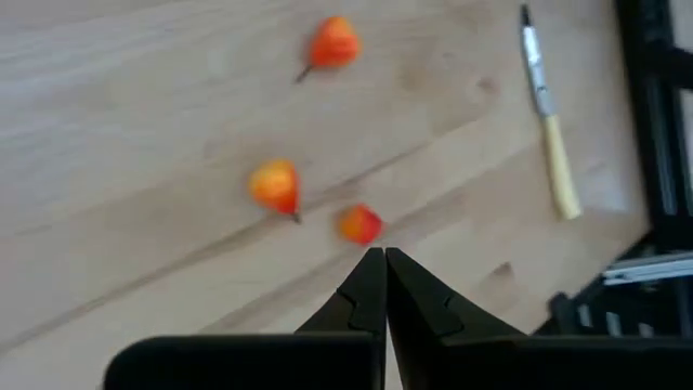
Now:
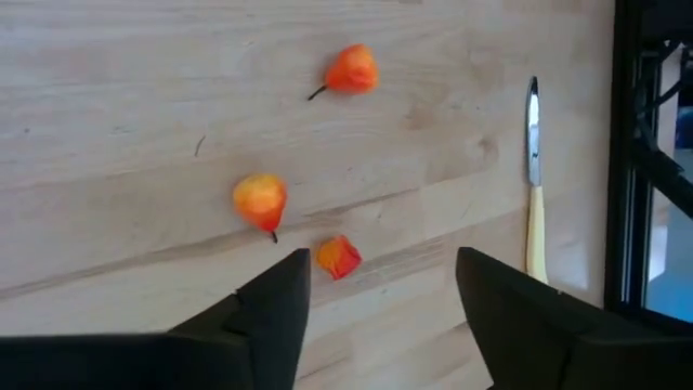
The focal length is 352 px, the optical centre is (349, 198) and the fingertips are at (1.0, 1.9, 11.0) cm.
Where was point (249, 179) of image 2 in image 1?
[260, 169]
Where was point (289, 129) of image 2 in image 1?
[287, 114]
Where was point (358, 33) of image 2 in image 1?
[332, 5]
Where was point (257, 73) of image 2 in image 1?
[244, 68]
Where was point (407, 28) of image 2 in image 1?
out of view
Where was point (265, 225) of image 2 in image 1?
[285, 209]
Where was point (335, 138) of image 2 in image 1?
[333, 112]
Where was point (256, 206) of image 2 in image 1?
[271, 192]
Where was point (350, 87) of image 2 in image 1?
[335, 60]
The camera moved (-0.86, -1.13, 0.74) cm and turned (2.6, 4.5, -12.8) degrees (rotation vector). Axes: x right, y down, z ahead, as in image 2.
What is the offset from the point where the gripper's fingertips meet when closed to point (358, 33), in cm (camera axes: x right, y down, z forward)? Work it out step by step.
Match in image 1: (332, 5)
Lens distortion: small
With the camera's turn undone = (332, 5) rotated by (-2.6, -4.5, 12.8) degrees = (346, 23)
Shift in x = 346 − 358 = -12 px
Pixels from centre = 346 − 349 = -3 px
Depth = (focal length × move right − pixels from centre × move ahead) ÷ shift = (352 × (-0.86) − (-3) × 0.74) ÷ (-12) = (-302.72 − (-2.22)) ÷ (-12) = -300.5 ÷ (-12) = 25.0 cm
Right of the camera = (x − centre x) × depth ÷ focal length = (358 − 349) × 25.0 ÷ 352 = 0.6 cm
Down from the camera = (y − centre y) × depth ÷ focal length = (33 − 198) × 25.0 ÷ 352 = -11.7 cm
From the fingertips = (right, down, depth) − fingertips = (0.6, -11.7, 25.0) − (1.0, 1.9, 11.0) = (-0.4, -13.6, 14.0) cm
Would the fingertips close on that exact spot? no
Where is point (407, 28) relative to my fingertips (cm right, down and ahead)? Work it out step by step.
Match in image 1: out of view, so can't triangulate
Depth ≈ 26.2 cm
Right of the camera = (x − centre x) × depth ÷ focal length = (407 − 349) × 26.2 ÷ 352 = 4.3 cm
Down from the camera = (y − centre y) × depth ÷ focal length = (28 − 198) × 26.2 ÷ 352 = -12.7 cm
From the fingertips = (right, down, depth) − fingertips = (4.3, -12.7, 26.2) − (1.0, 1.9, 11.0) = (3.3, -14.6, 15.2) cm
Would the fingertips close on that exact spot? no
